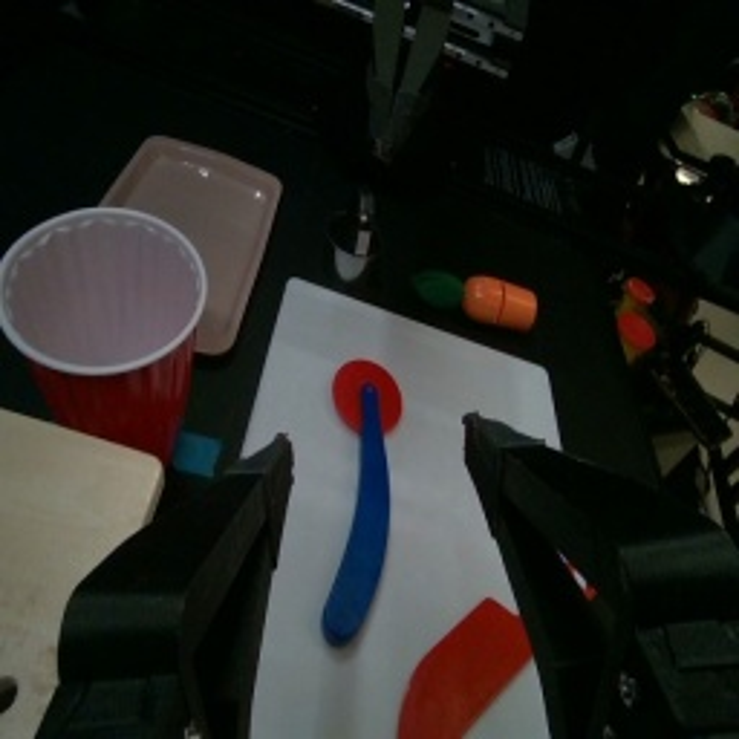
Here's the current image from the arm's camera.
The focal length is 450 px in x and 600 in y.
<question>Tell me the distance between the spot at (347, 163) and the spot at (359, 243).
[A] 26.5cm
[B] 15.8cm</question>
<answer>B</answer>
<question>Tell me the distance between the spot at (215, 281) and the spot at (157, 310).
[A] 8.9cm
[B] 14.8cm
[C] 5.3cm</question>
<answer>B</answer>
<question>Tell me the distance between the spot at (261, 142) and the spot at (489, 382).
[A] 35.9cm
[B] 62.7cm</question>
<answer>A</answer>
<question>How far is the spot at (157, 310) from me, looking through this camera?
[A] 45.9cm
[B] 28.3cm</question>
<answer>B</answer>
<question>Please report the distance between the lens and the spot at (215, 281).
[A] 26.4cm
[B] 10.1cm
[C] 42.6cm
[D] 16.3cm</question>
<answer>C</answer>
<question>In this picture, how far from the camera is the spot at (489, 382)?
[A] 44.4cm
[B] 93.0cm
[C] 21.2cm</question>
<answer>A</answer>
